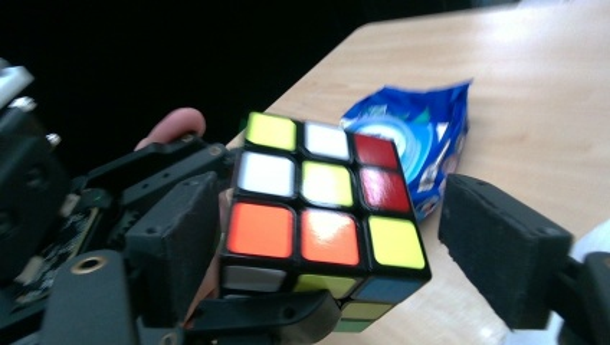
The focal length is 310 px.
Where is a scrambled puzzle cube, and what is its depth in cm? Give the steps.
Position in the image: (322, 233)
Edges: (232, 209), (422, 244)
Size in the image = sqrt((422 - 232)**2 + (244 - 209)**2) = 193 px
Physical size ~ 5.6 cm
Distance = focal length * physical size / size in the image = 310 * 5.6 / 193 = 9.0 cm
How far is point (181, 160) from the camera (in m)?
0.15
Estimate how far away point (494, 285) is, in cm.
7.4
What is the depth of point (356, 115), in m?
0.34
